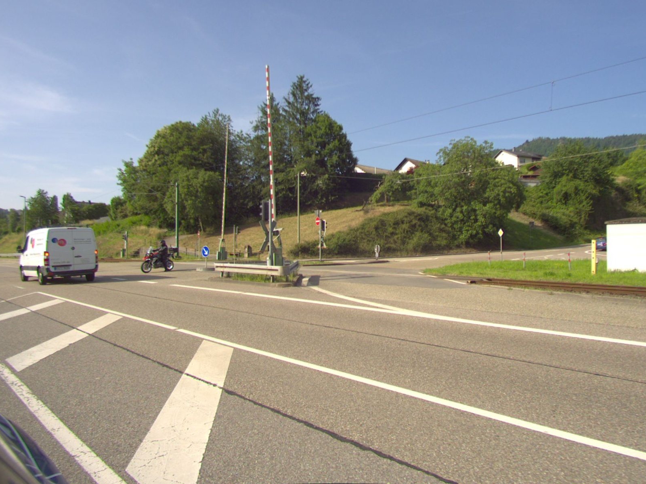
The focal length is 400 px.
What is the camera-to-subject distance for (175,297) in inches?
444

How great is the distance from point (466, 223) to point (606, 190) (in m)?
37.9

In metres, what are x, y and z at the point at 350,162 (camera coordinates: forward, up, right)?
(62.23, 12.03, 4.27)

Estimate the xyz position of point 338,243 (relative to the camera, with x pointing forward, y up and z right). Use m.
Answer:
(41.70, -0.09, 1.62)

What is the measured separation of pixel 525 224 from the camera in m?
66.6

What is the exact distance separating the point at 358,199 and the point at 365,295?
2102 inches

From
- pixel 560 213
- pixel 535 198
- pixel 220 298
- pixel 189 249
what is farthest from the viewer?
pixel 535 198

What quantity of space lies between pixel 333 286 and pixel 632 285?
416 inches

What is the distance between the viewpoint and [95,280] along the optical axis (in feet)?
58.8

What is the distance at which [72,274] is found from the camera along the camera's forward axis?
1591 centimetres

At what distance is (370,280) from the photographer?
15051 millimetres

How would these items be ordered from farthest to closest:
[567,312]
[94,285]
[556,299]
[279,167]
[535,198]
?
[535,198] > [279,167] > [94,285] > [556,299] > [567,312]

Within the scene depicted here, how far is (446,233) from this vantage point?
50.1 meters

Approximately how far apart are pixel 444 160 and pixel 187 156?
117 ft

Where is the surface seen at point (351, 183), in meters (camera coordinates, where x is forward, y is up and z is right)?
(65.46, 9.33, 4.61)

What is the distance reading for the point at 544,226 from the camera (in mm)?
66343

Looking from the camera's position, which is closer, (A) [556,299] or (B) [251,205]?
(A) [556,299]

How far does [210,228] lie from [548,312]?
194 ft

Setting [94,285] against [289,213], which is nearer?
[94,285]

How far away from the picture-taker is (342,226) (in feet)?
153

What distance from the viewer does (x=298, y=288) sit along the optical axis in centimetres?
1276

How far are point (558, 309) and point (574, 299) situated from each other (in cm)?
197

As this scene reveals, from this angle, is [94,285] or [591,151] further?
[591,151]
